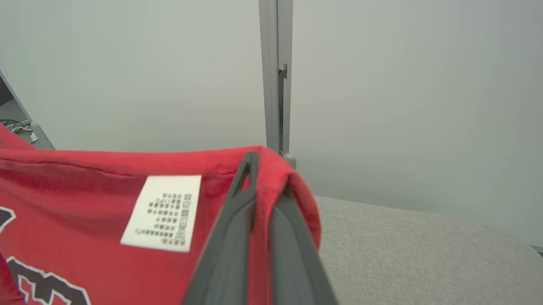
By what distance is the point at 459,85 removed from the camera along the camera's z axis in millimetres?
491

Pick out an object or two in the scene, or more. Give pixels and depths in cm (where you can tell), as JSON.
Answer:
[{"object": "red cloth", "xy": [67, 208]}, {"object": "vertical grey post", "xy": [274, 67], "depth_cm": 56.5}]

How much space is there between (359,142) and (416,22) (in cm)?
28.1

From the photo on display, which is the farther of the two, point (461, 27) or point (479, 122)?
point (479, 122)

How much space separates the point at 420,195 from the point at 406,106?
27.8 cm

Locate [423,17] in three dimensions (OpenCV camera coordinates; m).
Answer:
(0.274, -0.242, 0.438)

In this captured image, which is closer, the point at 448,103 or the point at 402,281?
the point at 402,281

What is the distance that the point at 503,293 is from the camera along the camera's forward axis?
29.9 centimetres

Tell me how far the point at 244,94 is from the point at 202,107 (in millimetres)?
134

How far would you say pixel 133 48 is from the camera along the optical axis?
60.7 cm

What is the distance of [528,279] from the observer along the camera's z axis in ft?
1.027

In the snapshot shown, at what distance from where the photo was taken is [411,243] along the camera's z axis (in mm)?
358

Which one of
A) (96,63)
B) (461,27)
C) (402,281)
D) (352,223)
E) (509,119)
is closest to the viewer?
(402,281)

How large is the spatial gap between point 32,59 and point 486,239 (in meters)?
1.181

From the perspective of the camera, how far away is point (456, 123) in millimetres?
538

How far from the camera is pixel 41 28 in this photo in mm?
630

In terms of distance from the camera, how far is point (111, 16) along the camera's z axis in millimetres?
569

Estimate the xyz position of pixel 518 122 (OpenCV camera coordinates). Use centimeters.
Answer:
(50.6, -6.1, 50.2)
